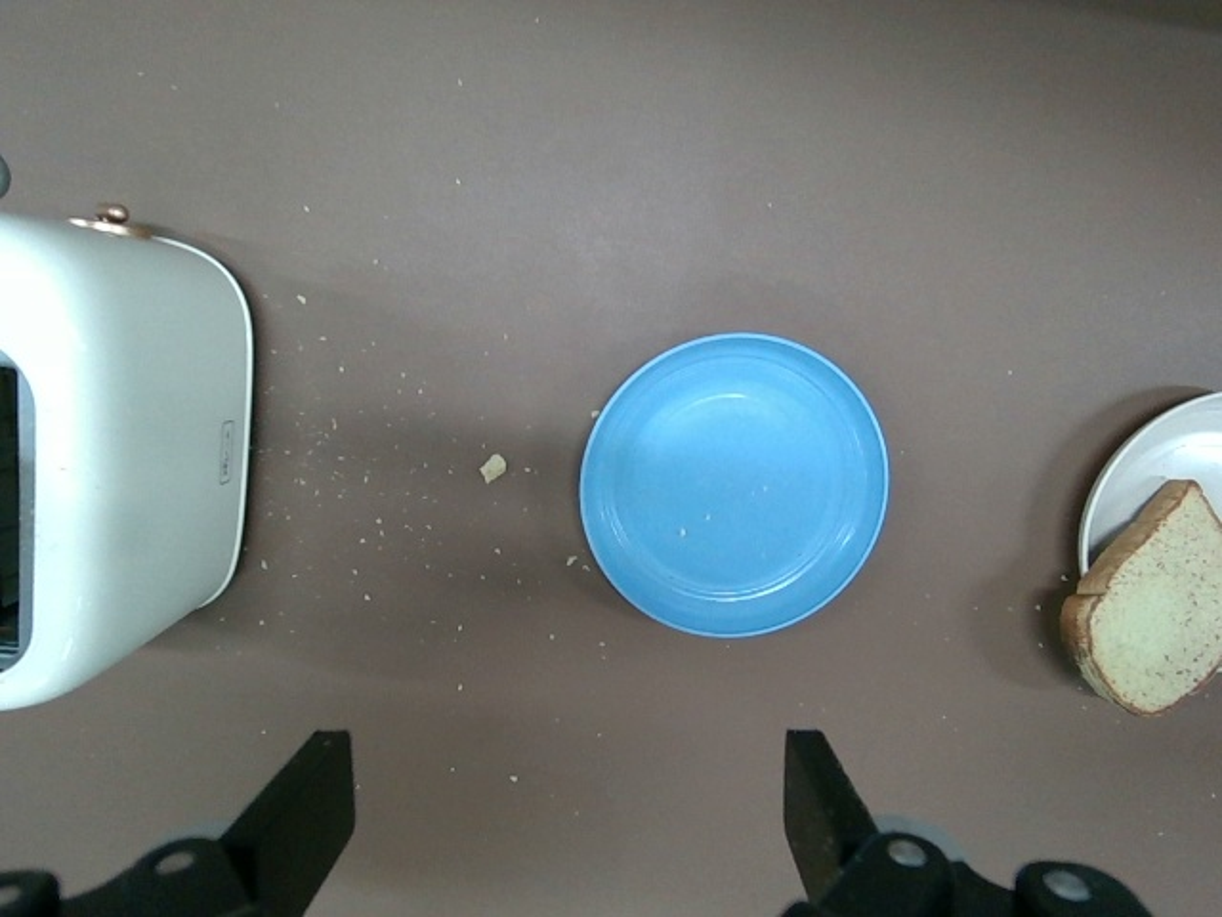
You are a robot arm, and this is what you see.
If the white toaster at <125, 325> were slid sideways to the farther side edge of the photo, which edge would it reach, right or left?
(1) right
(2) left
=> 1
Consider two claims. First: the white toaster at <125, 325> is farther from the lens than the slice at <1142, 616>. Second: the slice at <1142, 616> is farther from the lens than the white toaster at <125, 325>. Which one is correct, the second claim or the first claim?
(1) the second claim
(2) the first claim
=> 1
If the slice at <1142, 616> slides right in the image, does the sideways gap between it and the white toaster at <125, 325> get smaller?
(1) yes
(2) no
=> 2
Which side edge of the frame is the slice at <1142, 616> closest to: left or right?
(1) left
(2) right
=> 2
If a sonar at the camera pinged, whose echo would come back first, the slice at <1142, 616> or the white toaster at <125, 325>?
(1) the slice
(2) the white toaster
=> 2
